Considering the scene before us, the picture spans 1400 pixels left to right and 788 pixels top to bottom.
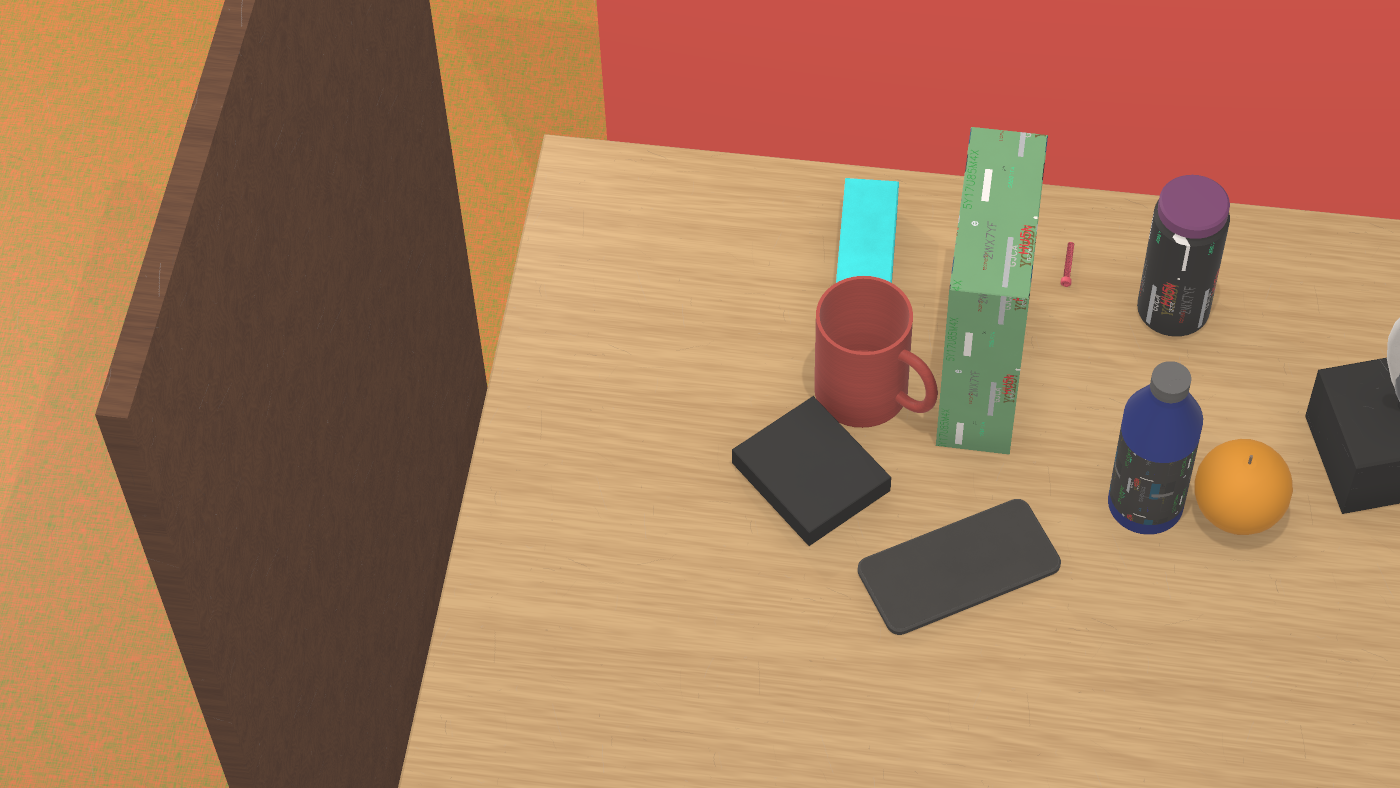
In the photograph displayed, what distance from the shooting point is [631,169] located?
252.8cm

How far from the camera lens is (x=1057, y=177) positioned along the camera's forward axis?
2.973 meters

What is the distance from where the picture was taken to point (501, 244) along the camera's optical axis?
11.191ft

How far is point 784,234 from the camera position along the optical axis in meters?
2.484

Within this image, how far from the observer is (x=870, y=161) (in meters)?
2.996

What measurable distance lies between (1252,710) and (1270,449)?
0.211 m

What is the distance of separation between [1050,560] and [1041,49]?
708 mm

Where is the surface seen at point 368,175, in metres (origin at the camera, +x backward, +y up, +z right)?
(-2.280, 0.174, -0.265)

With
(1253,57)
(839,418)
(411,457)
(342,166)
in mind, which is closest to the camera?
(342,166)

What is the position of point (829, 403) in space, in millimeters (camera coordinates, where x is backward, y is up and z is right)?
(-2361, -8, 107)

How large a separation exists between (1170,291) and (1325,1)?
0.488 metres

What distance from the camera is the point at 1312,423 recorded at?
7.705ft

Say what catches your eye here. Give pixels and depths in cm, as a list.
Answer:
- phone [958,566]: 228.5 cm
- mug [867,375]: 230.7 cm

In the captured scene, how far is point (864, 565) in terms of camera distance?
7.506 ft

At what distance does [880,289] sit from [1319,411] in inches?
14.59

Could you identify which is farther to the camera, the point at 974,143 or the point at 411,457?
the point at 411,457

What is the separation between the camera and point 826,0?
279.7cm

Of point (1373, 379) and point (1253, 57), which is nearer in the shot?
point (1373, 379)
